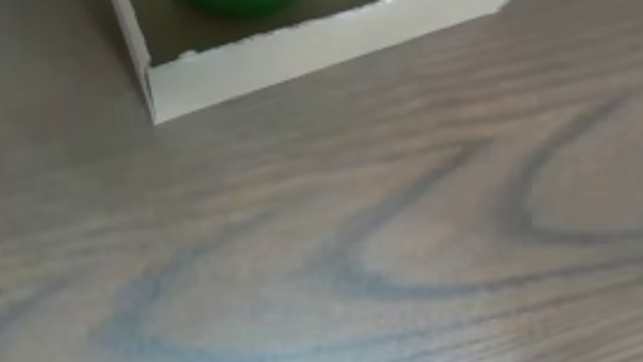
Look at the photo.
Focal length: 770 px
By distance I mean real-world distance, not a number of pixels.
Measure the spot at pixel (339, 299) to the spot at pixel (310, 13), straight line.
14.9 centimetres
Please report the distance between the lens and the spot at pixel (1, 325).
35.7 centimetres
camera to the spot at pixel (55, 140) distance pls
37.6 centimetres
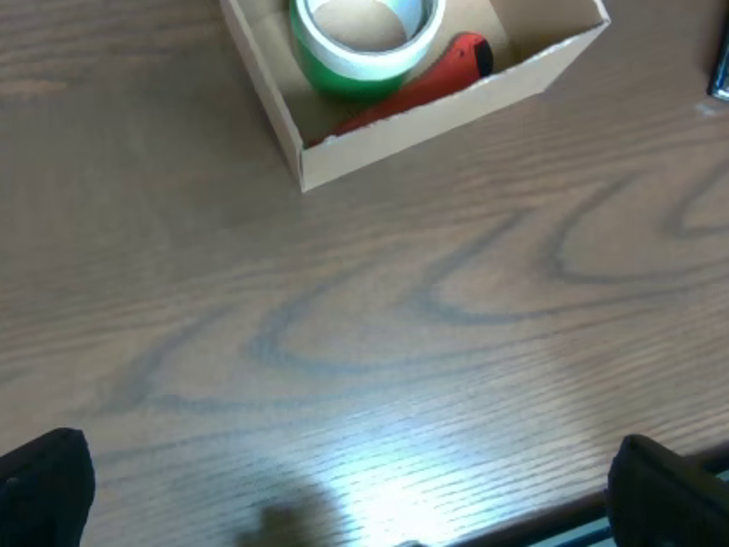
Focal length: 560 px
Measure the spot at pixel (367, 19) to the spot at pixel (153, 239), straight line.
22.0 centimetres
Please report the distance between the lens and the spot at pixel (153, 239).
37.8 centimetres
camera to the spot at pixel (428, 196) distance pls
39.7 centimetres
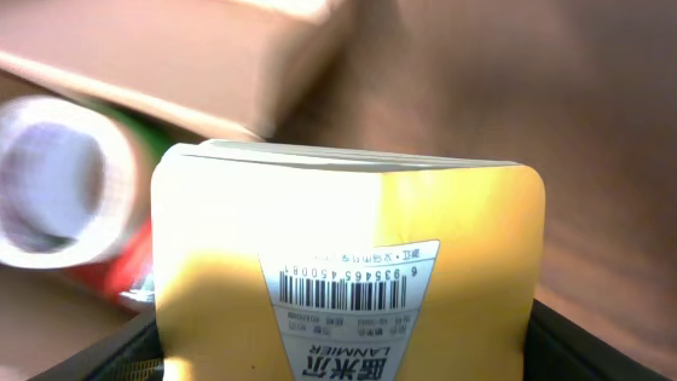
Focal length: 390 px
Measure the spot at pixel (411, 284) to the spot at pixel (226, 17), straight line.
24.3 centimetres
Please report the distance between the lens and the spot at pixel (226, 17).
25.4 centimetres
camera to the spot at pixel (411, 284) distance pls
6.8 centimetres
